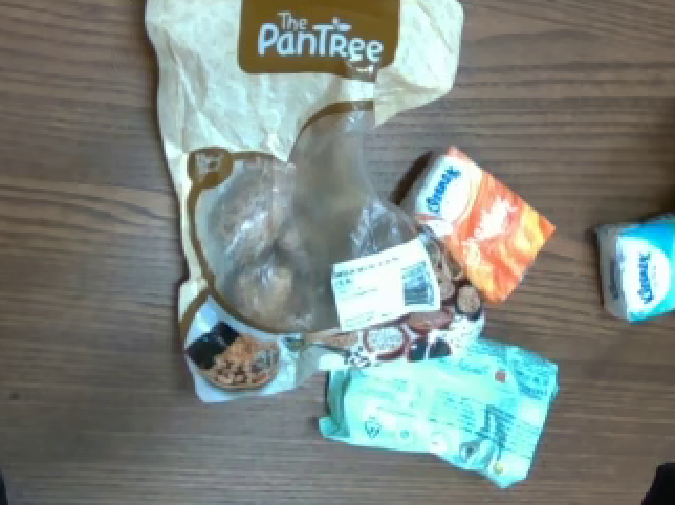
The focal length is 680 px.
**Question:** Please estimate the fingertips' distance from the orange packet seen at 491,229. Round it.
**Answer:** 28 cm.

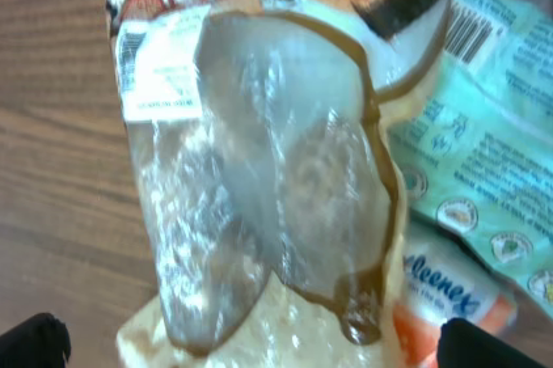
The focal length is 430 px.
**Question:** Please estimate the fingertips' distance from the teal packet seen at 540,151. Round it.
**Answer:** 10 cm.

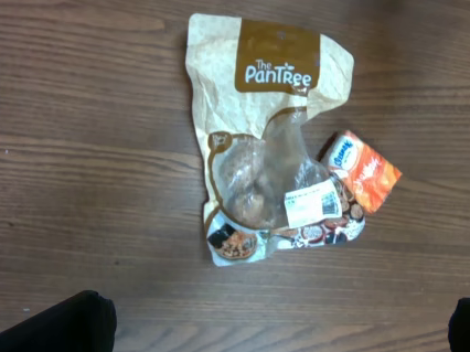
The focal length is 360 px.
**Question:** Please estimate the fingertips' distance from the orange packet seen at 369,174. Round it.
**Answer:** 27 cm.

